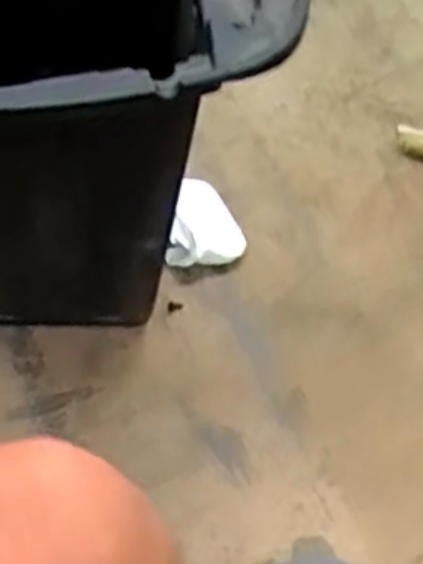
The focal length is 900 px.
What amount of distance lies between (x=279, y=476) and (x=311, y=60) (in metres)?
0.564

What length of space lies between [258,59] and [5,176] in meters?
0.208

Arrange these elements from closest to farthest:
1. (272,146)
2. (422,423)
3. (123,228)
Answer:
(123,228) → (422,423) → (272,146)

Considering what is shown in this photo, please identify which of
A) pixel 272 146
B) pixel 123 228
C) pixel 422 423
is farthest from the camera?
pixel 272 146

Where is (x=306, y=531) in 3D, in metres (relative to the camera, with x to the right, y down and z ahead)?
(0.083, 0.217, 0.777)

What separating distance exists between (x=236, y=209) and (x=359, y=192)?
5.44 inches

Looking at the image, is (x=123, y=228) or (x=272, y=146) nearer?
(x=123, y=228)

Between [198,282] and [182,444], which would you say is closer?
[182,444]

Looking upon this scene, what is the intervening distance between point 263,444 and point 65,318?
0.219 meters

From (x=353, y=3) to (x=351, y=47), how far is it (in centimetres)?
8.1

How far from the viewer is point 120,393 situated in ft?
2.706

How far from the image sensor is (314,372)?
87.0 centimetres

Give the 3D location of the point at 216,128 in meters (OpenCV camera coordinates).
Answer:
(0.004, -0.177, 1.074)

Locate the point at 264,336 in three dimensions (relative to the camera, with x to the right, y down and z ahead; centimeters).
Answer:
(5.1, 5.4, 88.5)

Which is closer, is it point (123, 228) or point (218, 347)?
point (123, 228)

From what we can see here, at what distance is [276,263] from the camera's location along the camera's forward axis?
945 millimetres

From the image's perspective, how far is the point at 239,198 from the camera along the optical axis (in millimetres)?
1002

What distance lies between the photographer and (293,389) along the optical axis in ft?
2.819

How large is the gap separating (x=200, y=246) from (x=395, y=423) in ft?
0.835

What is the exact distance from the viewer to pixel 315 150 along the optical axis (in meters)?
1.058

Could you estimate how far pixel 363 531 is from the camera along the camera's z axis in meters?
0.787

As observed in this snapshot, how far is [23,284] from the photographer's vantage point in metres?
0.801

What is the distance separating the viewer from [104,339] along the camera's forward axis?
86.8cm
